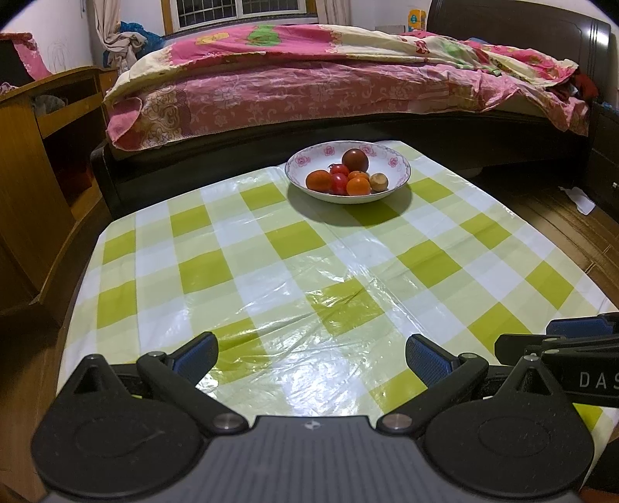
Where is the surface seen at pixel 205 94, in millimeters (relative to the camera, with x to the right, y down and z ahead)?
(-173, -285, 385)

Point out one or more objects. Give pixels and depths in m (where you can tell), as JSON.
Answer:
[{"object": "green-and-white checked table", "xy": [271, 271], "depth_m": 0.304}, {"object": "white flowered bowl", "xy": [399, 170], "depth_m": 0.407}, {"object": "wooden desk", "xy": [35, 163]}, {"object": "pink quilt", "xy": [329, 89], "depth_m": 0.440}, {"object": "dark round fruit", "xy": [354, 159], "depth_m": 0.405}]

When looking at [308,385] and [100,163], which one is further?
[100,163]

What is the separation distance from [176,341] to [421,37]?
206.7cm

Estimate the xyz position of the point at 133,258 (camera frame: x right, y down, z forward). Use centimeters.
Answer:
(-23.4, -1.3, 32.6)

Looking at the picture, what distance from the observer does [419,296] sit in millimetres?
269

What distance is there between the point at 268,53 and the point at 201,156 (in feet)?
0.720

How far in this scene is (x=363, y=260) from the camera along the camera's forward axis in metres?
0.309

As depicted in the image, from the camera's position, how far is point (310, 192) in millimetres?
356

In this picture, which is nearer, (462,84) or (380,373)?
(380,373)

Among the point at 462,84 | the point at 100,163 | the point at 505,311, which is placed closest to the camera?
the point at 505,311

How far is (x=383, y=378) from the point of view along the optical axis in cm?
21.2

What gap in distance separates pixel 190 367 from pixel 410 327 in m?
0.196

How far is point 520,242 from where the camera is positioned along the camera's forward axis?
30.4cm

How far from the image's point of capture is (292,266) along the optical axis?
309mm

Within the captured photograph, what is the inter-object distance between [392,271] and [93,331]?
13.17 inches

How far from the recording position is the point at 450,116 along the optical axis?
1.801 feet

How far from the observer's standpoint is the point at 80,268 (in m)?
0.706
